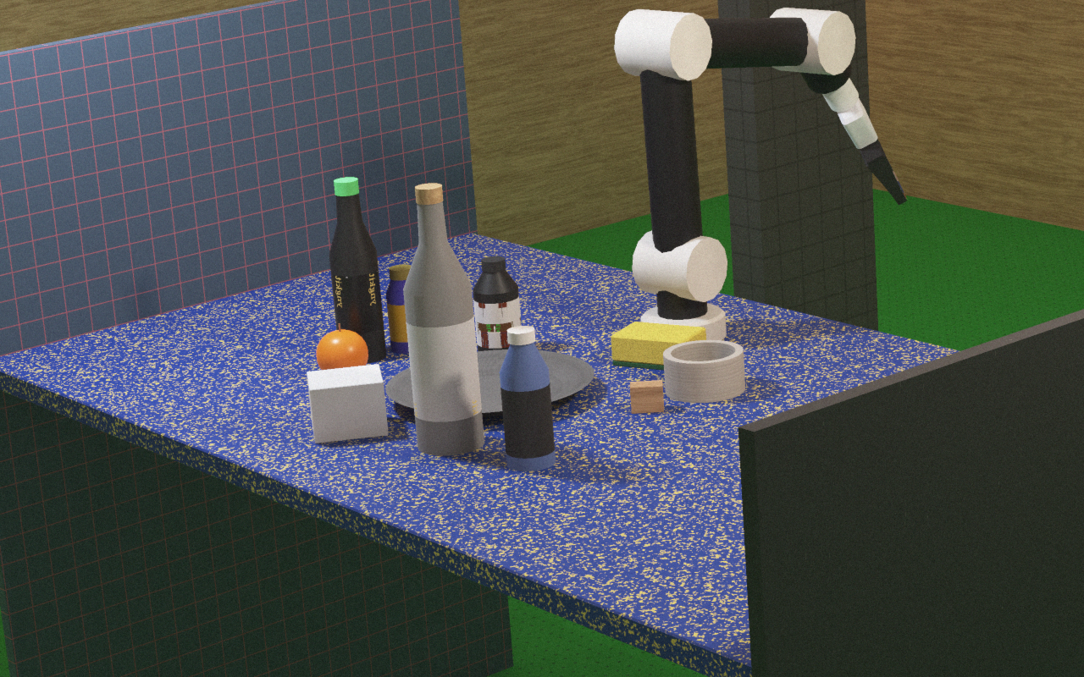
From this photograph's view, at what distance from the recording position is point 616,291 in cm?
360.4

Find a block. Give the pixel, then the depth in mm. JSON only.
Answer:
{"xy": [646, 397], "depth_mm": 3086}

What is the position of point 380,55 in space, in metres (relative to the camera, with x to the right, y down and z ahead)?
(-0.230, -0.404, 3.816)

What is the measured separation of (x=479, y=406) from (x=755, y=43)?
637 millimetres

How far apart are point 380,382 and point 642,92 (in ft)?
1.669

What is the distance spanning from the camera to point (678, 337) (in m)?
3.240

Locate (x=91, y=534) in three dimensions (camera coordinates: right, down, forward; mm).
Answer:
(-616, 268, 3655)

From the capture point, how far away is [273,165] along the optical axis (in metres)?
3.736

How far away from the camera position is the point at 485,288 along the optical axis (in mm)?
3320

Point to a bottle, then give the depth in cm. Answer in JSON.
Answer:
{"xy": [495, 305], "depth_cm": 331.9}

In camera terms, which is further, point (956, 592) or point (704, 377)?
point (704, 377)

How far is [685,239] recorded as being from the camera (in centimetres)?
329.6

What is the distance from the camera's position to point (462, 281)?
9.717ft

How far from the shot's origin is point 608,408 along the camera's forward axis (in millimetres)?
3119

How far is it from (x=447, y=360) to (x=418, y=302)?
0.237ft

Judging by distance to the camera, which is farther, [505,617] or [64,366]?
[505,617]

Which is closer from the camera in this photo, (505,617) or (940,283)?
(505,617)

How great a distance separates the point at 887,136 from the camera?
22.729ft

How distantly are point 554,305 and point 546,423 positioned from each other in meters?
0.658
